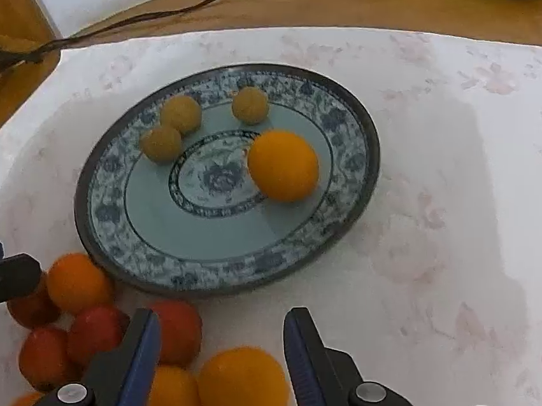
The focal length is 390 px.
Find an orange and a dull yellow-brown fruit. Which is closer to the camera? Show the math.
Orange: pixel (281, 160), depth: about 18.5 cm
Dull yellow-brown fruit: pixel (161, 145), depth: about 23.3 cm
Comparison: 18.5 < 23.3
Closer: orange
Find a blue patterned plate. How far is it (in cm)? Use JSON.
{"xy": [190, 225], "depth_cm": 20.8}
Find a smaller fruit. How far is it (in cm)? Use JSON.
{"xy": [97, 329], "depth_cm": 15.8}
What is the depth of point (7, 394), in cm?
17.7
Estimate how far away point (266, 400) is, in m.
0.12
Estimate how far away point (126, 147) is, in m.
0.26
